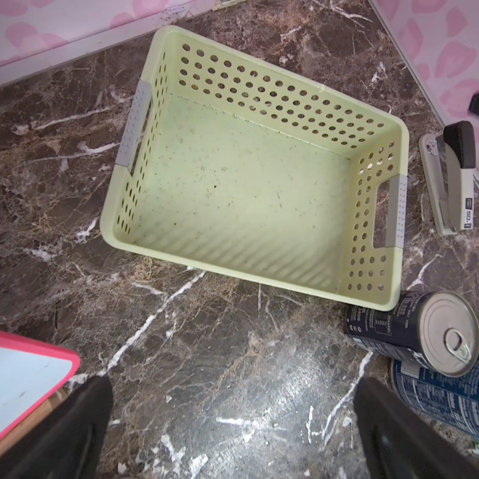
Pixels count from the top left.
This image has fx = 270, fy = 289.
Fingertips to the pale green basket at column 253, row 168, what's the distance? 29.0cm.
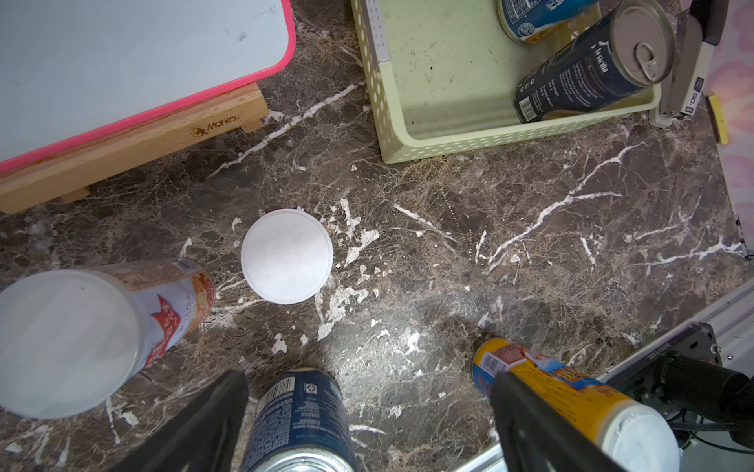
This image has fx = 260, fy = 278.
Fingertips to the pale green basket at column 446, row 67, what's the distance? 32.8cm.
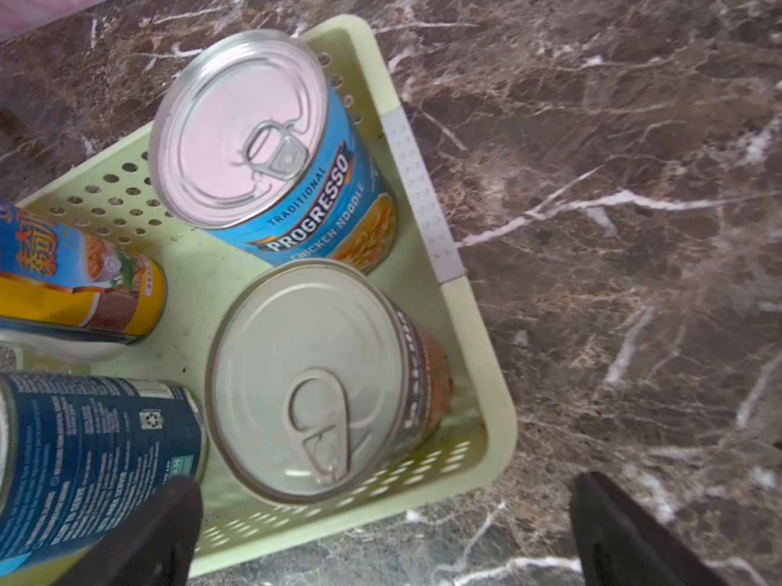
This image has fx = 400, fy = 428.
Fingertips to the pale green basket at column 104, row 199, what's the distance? 26.2cm.
